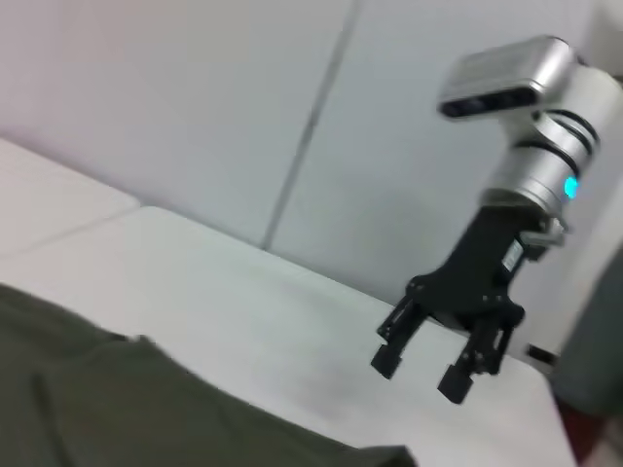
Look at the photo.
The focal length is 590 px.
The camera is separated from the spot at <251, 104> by 30.7 inches.
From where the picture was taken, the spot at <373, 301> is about 31.1 inches away.
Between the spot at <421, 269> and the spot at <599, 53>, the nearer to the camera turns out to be the spot at <599, 53>.
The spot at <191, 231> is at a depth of 31.2 inches.
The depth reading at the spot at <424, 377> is 25.2 inches.
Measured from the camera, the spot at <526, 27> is 27.0 inches away.
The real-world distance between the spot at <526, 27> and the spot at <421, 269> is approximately 12.5 inches.
